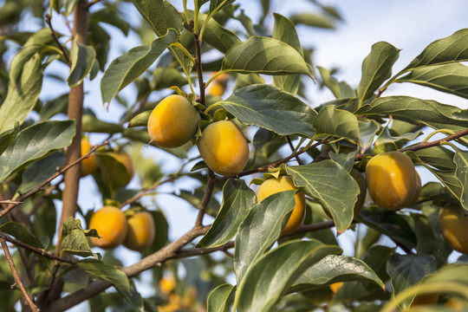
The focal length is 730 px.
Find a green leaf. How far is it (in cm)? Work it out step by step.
Position in the image: (270, 110)
Edges: (217, 102), (312, 121)
Size in pixels = √((312 − 217)² + (121 − 102)²) = 97 px
Actual size ≈ 10.5 cm
Depth = focal length × actual size / size in pixels = 730 × 10.5 / 97 = 79.0 cm
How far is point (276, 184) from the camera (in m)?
0.802
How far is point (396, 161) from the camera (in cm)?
80.8
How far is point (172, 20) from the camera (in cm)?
78.6
